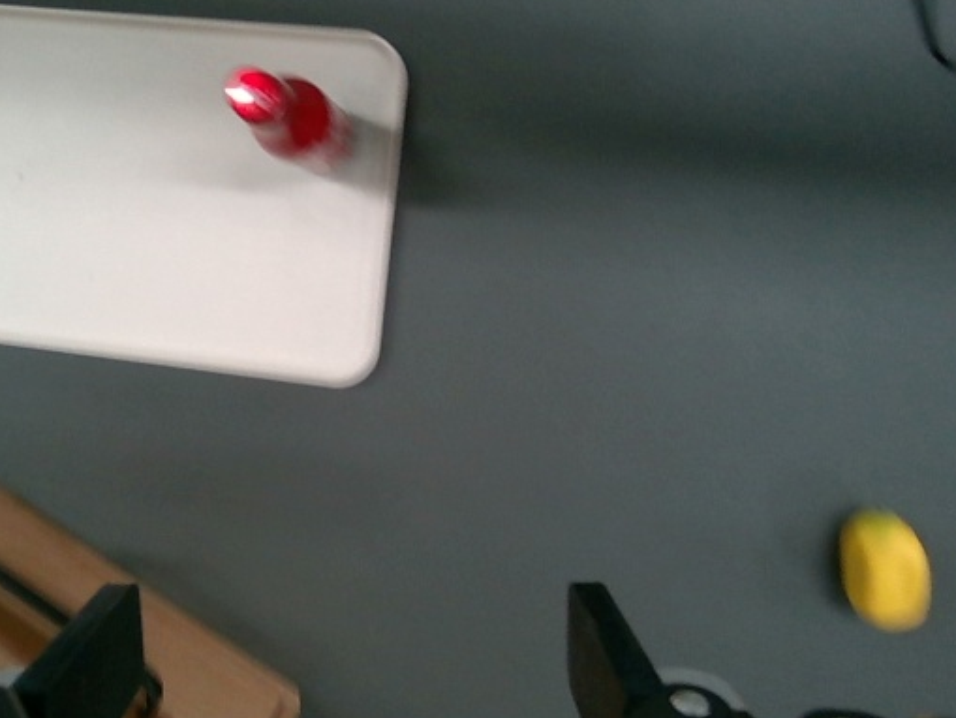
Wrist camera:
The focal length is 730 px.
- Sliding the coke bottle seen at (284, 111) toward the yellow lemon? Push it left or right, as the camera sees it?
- Right.
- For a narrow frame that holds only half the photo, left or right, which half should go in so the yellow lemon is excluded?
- Left.
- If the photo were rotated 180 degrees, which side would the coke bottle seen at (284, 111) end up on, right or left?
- Right.
